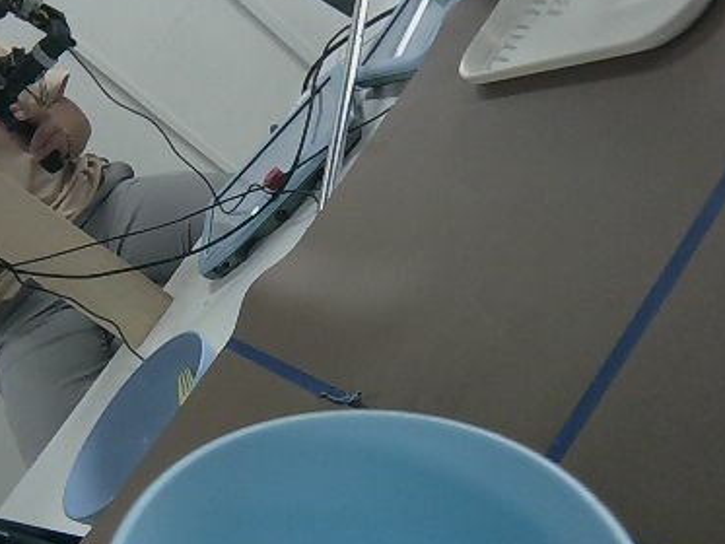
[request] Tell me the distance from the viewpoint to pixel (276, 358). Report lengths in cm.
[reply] 62.1 centimeters
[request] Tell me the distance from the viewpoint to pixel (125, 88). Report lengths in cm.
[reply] 251.9 centimeters
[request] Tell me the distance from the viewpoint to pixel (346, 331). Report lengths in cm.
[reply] 57.0 centimeters
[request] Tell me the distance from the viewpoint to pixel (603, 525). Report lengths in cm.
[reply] 17.3 centimeters
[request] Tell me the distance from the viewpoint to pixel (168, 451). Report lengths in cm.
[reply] 66.4 centimeters
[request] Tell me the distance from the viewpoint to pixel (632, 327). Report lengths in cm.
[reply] 37.7 centimeters
